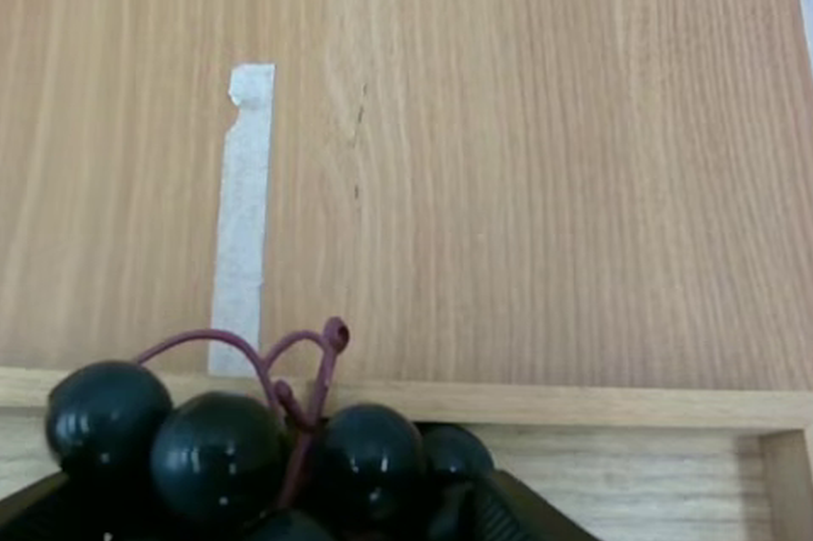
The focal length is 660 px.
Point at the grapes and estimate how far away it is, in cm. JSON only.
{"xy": [265, 494], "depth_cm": 9.9}
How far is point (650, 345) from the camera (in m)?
0.16
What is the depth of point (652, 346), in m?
0.16
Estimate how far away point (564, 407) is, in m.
0.13
